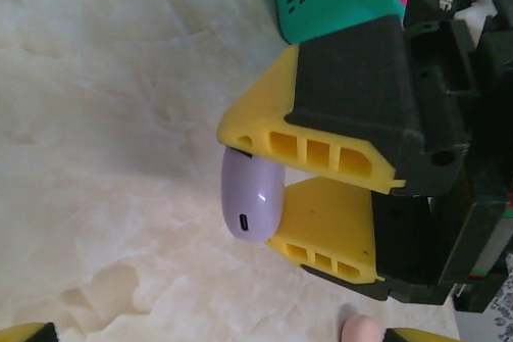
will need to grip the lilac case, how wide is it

Approximately 2.3 centimeters.

